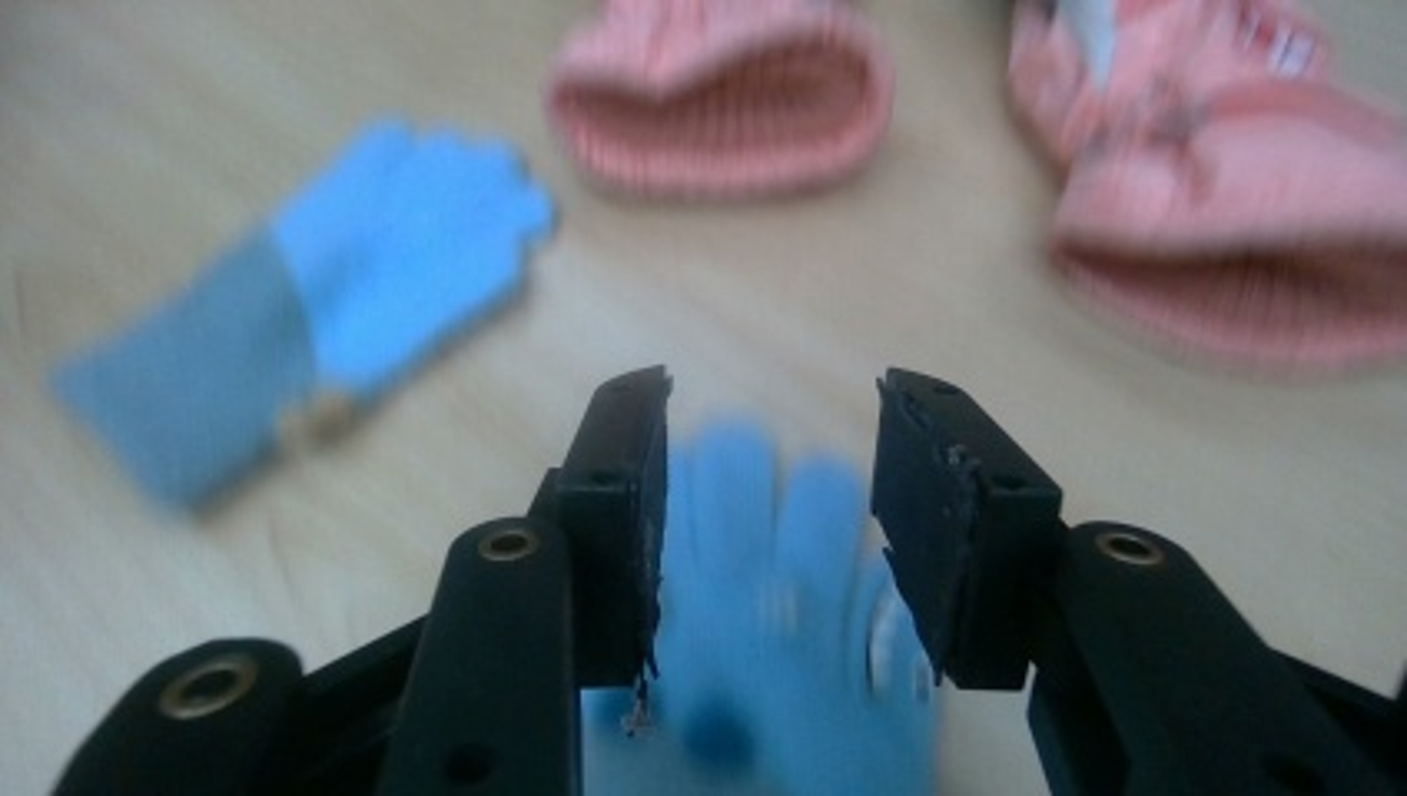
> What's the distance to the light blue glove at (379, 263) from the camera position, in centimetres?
Its depth is about 20.0 cm.
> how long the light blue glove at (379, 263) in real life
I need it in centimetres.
I make the light blue glove at (379, 263) about 13.4 cm.
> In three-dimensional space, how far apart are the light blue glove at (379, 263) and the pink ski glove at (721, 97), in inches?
That's roughly 4.2 in.
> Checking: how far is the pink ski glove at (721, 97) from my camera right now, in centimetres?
It's roughly 20.5 cm from the lens.
